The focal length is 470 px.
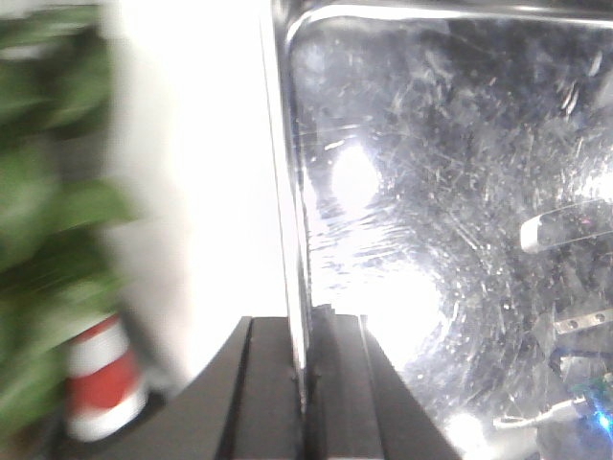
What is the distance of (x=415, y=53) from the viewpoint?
0.211 m

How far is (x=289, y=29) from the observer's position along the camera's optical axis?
215 mm

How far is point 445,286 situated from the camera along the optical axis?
0.218m

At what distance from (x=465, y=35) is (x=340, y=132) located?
7.1 centimetres

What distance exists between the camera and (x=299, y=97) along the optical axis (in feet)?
0.707

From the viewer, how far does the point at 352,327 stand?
0.103 meters

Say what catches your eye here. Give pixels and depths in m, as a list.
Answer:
- silver tray (441, 192): 0.213 m

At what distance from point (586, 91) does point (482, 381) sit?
146mm

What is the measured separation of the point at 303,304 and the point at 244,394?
32 millimetres

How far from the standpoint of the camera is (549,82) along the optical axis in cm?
21.9

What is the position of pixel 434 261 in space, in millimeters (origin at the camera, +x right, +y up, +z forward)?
(64, -24, 217)

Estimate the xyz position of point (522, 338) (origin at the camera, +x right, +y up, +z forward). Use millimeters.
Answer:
(109, -63, 227)

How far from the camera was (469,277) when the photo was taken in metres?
0.218

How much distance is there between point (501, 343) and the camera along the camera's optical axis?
8.87 inches

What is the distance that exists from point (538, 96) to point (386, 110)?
0.072m
